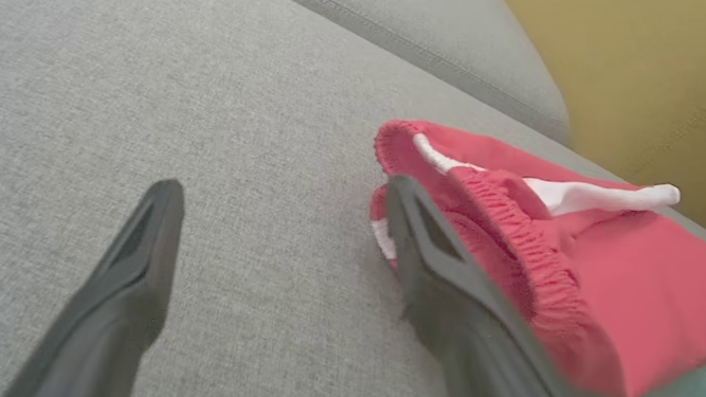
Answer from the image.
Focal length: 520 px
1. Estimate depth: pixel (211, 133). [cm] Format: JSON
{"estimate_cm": 24.8}
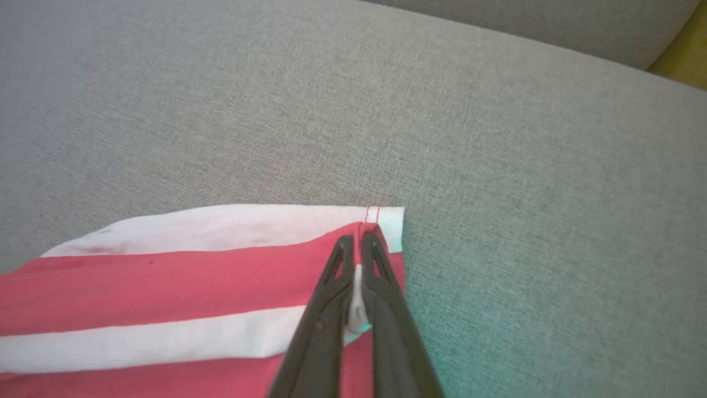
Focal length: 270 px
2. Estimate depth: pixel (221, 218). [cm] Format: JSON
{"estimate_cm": 13.7}
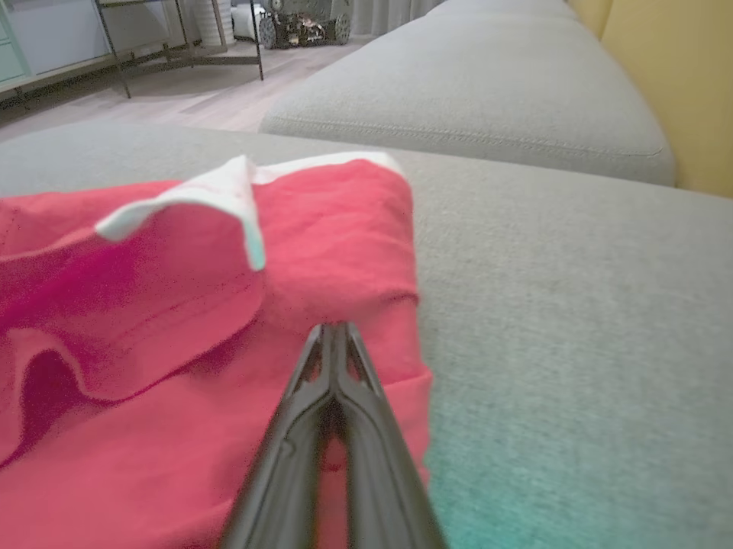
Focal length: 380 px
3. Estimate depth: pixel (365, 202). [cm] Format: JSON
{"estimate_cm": 12.8}
